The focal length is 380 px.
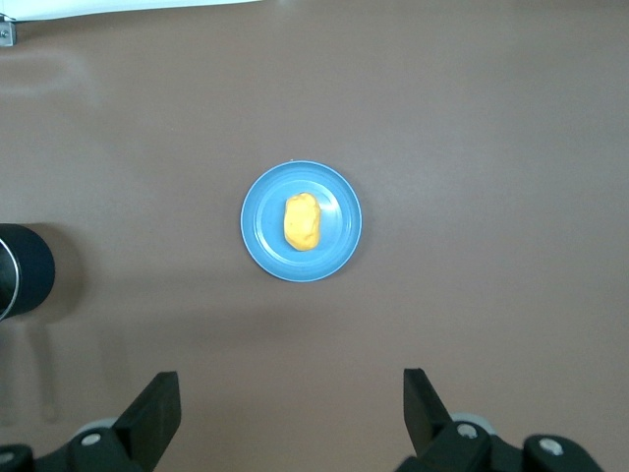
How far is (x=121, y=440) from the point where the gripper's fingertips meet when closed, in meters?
0.071

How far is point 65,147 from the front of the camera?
25.61 inches

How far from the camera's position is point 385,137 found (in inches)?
24.86

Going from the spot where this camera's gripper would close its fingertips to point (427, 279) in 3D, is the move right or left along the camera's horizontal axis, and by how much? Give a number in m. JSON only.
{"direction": "right", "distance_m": 0.196}

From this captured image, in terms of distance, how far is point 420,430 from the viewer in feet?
0.406

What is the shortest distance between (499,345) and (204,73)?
678 millimetres

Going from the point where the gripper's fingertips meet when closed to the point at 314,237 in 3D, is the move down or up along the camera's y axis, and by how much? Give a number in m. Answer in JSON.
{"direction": "up", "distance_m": 0.060}

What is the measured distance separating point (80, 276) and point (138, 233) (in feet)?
0.430

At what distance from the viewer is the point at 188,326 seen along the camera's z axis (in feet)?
2.159

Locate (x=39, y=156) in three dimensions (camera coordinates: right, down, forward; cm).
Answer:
(-48.0, -14.0, 65.3)

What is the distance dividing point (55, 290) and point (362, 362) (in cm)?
55.2

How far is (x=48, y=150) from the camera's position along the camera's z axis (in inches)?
25.65

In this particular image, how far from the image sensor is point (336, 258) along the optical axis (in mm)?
628

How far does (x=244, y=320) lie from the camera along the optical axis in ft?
2.146

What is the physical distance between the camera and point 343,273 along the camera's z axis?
644 mm

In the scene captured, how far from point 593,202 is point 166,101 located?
733 mm

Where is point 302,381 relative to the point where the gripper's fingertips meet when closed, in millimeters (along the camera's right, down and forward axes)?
(-15, 188, 491)

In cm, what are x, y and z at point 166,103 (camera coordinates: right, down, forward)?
(-25.5, -22.7, 64.1)

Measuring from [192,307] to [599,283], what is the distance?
690 mm

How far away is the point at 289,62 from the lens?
2.070 ft

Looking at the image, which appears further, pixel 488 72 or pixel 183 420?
pixel 183 420

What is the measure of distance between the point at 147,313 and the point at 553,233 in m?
0.704

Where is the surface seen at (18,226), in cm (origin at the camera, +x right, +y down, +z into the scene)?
(-50.8, -1.9, 64.0)

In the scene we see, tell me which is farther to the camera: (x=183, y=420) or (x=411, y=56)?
(x=183, y=420)
